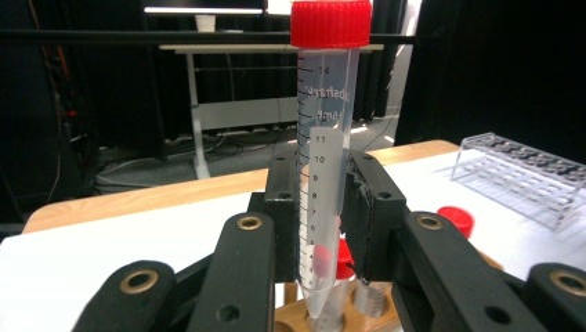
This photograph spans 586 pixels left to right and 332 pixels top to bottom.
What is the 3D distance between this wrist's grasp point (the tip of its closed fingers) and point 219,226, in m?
0.28

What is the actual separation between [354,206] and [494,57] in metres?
1.32

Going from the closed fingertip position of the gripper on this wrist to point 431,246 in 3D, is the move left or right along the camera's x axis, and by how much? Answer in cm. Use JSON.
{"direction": "right", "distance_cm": 2.0}

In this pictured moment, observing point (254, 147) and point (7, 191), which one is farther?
point (254, 147)

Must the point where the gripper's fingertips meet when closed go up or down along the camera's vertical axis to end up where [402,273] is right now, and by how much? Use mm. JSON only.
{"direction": "down", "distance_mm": 19}

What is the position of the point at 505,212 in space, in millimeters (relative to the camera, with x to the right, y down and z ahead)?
(299, 64, 419)

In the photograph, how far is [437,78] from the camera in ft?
4.39

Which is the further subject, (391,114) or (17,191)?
(391,114)

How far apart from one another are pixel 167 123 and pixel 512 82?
6.441 ft

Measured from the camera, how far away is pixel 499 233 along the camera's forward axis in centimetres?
37.7

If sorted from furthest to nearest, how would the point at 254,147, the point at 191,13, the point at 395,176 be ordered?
the point at 254,147 → the point at 191,13 → the point at 395,176

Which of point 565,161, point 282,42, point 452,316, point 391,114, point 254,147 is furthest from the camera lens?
point 391,114

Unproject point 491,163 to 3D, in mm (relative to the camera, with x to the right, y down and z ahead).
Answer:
(344, -5, 517)

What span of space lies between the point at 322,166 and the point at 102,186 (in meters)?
1.83

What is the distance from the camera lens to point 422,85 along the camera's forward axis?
4.665 ft

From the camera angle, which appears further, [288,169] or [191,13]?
[191,13]

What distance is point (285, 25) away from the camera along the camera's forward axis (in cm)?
165.8

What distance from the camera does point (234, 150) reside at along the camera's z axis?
2.06m

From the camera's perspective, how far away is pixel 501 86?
1088 millimetres

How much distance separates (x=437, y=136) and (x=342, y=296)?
4.687 feet

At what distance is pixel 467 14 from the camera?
1186 mm

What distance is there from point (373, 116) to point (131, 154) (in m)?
1.98

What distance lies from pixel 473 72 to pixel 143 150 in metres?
1.65

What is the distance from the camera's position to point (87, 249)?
0.32m

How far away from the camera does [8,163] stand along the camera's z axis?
1075mm

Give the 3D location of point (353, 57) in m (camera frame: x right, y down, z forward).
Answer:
(0.015, -0.027, 0.075)

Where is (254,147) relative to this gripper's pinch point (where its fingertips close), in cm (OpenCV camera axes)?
(-27.8, -14.4, 200.6)
